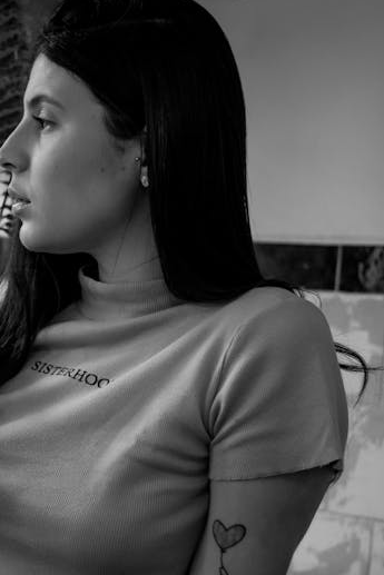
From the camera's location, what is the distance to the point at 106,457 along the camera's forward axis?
1094mm

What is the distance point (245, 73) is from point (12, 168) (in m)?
1.05

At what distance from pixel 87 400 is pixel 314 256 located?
40.8 inches

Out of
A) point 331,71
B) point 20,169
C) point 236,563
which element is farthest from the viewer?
point 331,71

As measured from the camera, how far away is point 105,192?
3.93 feet

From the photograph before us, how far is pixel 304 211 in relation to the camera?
6.99 feet

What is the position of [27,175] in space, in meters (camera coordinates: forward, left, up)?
(1.22, 0.17, 0.12)

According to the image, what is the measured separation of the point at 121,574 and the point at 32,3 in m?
0.98

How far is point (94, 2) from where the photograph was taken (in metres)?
1.22

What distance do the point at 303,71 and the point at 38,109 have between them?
1013mm

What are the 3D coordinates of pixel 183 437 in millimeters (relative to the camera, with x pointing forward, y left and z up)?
(1073, 8, -135)

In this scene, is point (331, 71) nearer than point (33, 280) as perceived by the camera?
No

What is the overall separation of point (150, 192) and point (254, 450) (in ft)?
0.90

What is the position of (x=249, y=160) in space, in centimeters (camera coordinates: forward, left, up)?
(219, -10, 23)

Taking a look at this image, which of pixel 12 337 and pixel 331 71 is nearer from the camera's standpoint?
pixel 12 337

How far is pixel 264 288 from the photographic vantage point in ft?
3.74

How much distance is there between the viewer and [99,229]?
1.22 m

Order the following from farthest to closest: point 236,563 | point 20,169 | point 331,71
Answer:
point 331,71, point 20,169, point 236,563

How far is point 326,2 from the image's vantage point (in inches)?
83.9

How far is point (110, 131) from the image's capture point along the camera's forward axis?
3.89ft

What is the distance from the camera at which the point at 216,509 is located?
106cm

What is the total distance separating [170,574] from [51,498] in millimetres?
129

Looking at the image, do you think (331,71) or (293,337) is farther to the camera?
(331,71)
